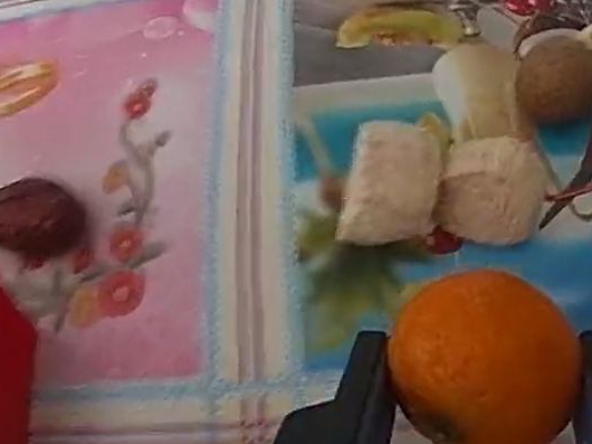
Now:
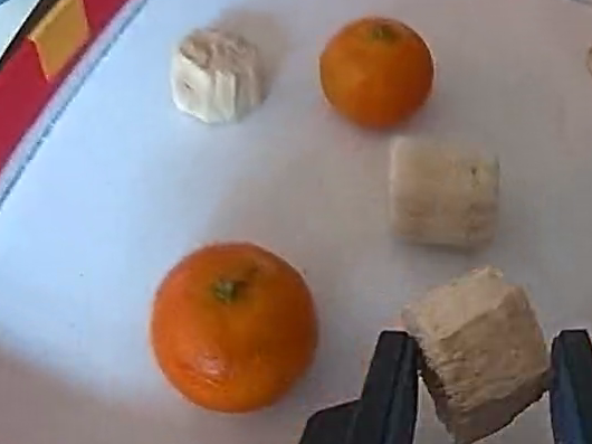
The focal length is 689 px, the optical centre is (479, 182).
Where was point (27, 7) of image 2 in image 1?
out of view
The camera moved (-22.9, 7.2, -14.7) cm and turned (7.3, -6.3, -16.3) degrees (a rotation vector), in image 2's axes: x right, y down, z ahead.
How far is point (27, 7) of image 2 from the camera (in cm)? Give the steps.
Same point in image 1: out of view, so can't triangulate
Depth ≈ 123.8 cm
